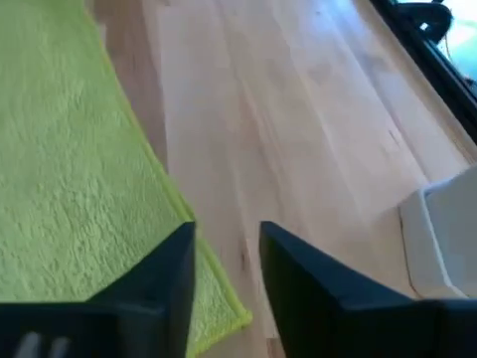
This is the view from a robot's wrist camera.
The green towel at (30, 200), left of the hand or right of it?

Left, judging by the image.

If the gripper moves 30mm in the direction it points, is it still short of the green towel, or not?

yep

